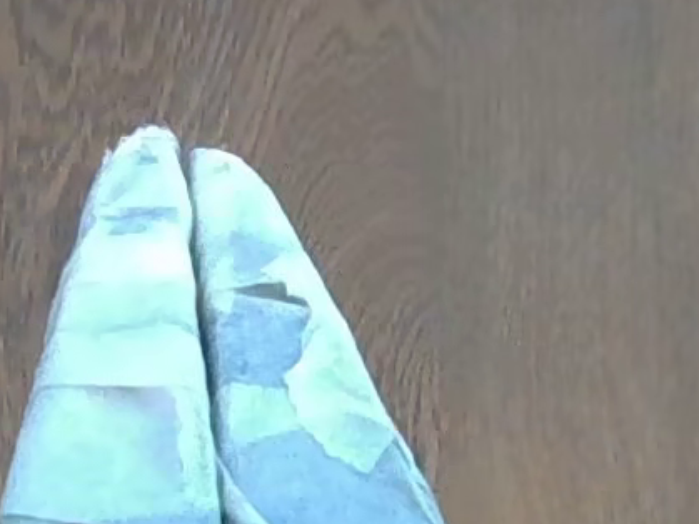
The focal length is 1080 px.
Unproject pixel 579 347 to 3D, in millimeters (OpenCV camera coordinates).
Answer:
(135, 52, 717)

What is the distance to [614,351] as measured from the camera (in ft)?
2.371

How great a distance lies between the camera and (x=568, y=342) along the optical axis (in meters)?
0.715

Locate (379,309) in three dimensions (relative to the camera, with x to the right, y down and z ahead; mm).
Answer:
(15, 29, 685)

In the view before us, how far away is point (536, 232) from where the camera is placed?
71.9 cm

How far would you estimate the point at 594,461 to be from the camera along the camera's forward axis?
71.0 centimetres

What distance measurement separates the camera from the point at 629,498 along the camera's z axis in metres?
0.713

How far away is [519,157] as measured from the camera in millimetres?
723

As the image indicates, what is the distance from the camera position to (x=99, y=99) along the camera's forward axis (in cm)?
65.8

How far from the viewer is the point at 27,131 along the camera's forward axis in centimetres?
64.3

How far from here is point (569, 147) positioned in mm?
733
